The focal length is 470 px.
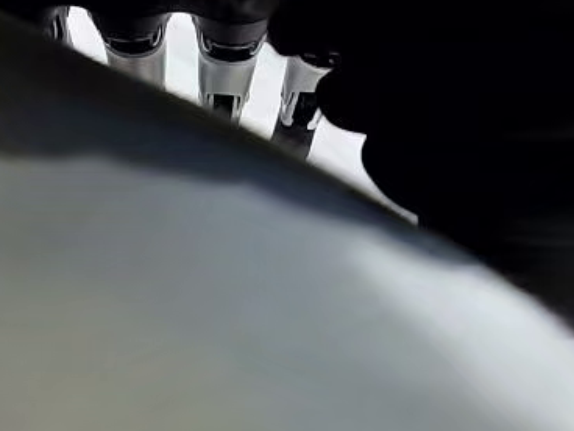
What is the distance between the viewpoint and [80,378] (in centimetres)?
5.2

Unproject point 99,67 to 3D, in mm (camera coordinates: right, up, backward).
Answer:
(-31, 24, -75)

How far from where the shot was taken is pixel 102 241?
7.1 centimetres

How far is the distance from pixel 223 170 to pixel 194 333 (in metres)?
0.02

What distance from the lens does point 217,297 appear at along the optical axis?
0.210ft

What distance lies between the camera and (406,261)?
2.54 inches

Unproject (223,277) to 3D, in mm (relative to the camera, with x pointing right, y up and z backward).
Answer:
(-9, -9, -69)

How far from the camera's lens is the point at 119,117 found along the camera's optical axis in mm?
68

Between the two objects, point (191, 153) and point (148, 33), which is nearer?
point (191, 153)

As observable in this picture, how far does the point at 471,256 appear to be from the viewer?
67 millimetres

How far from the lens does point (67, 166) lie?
0.07 metres

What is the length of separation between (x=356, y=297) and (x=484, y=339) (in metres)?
0.02

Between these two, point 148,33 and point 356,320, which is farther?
point 148,33

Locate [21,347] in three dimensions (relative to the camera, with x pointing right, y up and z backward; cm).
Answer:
(-3.1, -1.5, -5.1)

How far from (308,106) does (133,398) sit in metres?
0.11

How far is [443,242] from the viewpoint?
2.64 inches

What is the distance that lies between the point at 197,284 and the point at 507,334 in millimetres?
43

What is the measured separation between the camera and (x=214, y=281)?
69 millimetres

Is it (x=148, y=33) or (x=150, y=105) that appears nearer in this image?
(x=150, y=105)

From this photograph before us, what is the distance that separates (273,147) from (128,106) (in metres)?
0.03
